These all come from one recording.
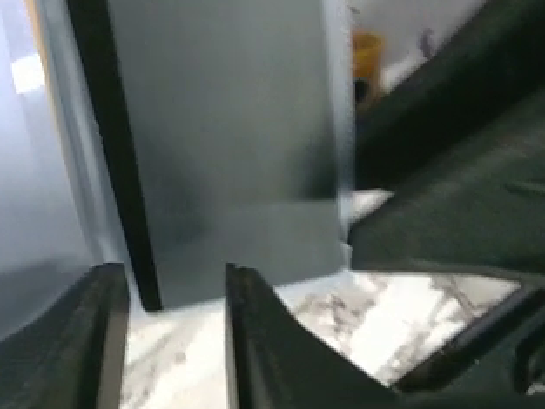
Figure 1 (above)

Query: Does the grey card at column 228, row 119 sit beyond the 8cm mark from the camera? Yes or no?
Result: Yes
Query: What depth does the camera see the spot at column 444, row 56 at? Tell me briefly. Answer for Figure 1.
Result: Roughly 16.0cm.
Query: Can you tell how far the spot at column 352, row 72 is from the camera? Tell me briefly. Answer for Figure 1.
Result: 19.2cm or so.
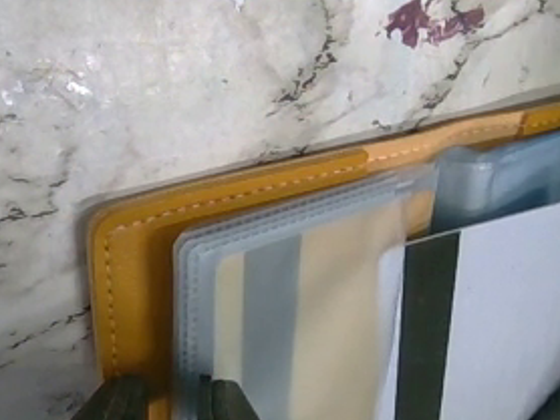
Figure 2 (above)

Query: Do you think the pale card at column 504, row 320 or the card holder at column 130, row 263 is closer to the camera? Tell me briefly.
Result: The card holder.
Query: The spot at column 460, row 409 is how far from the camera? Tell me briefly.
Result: Maybe 19.6cm.
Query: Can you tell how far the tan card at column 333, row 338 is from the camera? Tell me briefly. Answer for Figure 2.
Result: Around 16.5cm.
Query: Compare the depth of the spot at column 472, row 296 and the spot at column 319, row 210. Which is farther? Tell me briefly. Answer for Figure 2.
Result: Farther: the spot at column 472, row 296
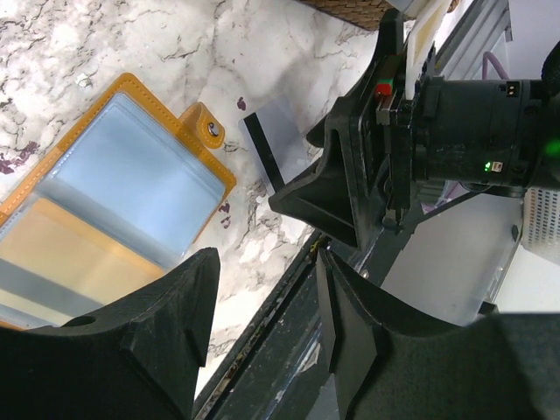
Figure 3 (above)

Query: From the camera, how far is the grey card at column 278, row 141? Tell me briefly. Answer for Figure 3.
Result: It's 28.7cm away.
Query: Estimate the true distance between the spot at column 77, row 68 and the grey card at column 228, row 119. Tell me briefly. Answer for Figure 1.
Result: Just about 3.5cm.
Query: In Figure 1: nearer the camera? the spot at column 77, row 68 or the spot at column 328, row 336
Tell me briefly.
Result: I'd say the spot at column 77, row 68.
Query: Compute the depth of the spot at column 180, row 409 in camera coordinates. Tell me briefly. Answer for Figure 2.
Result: Approximately 15.1cm.
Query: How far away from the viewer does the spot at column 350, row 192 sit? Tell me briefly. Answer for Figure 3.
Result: Close to 18.2cm.
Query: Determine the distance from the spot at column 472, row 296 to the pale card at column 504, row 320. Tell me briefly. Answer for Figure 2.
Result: Roughly 1.4cm.
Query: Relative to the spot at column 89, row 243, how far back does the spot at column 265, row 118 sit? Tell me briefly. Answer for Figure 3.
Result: 8.0cm.
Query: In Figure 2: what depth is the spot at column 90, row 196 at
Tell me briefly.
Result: That's 13.1cm.
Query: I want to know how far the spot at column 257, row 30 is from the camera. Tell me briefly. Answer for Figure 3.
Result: That's 25.5cm.
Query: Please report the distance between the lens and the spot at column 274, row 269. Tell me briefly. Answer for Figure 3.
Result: About 31.1cm.
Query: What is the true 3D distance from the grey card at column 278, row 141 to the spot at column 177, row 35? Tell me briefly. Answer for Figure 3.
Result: ~10.9cm
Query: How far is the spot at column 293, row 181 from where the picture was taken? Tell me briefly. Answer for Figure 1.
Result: The spot at column 293, row 181 sits about 16.3cm away.
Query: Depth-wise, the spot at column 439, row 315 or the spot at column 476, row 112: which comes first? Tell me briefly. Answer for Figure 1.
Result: The spot at column 476, row 112 is closer.
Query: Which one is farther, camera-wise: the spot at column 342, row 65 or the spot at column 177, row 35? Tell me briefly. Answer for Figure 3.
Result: The spot at column 342, row 65 is further.
